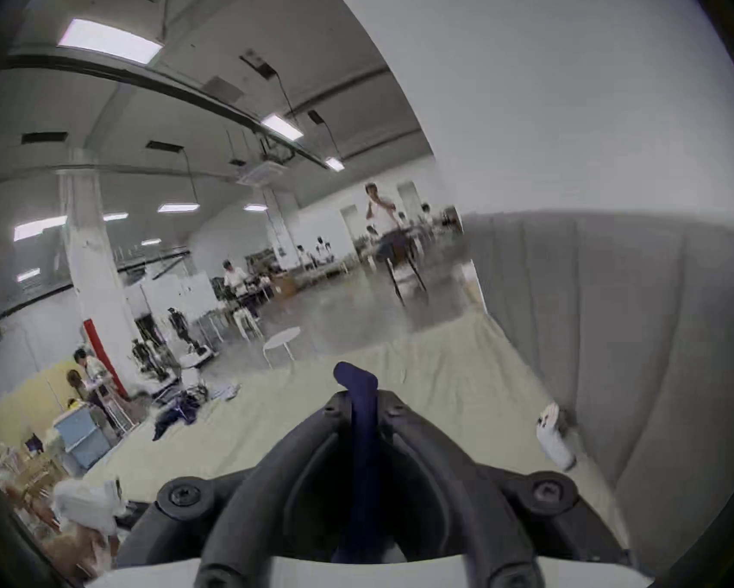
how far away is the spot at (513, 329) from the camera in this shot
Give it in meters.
0.594
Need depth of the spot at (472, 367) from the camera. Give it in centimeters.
64.7
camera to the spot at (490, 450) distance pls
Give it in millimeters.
379
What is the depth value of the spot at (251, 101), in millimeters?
4578
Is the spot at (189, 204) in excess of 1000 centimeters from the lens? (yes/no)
No.
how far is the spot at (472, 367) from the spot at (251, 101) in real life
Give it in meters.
7.270
